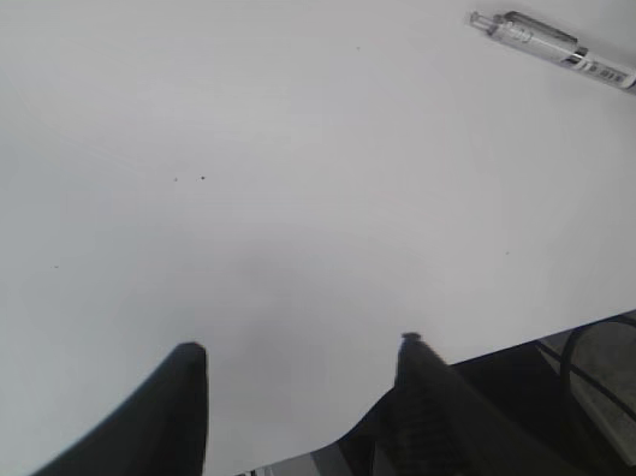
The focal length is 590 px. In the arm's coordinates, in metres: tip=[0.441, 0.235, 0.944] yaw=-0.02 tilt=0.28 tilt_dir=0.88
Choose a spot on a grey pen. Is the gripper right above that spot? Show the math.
Grey pen: at (574, 58)
Spot straight below the gripper: (234, 240)
Error right in the picture ~ 0.172 m
Error up in the picture ~ 0.092 m
Picture right, in the arm's axes = (cos(yaw), sin(yaw)) = (cos(-0.02), sin(-0.02)) = (1.000, -0.020)
Picture up, in the arm's axes = (-sin(yaw), cos(yaw)) = (0.020, 1.000)
Move = error right * picture right + error up * picture up = 0.172 * (1.000, -0.020) + 0.092 * (0.020, 1.000) = (0.174, 0.089) m
Goal = tip + move = (0.441, 0.235) + (0.174, 0.089) = (0.615, 0.324) m
Distance to move = sqrt(0.174**2 + 0.089**2) = 0.195 m
Lined up (within 0.02 m)? 0.195 >= 0.02, so no
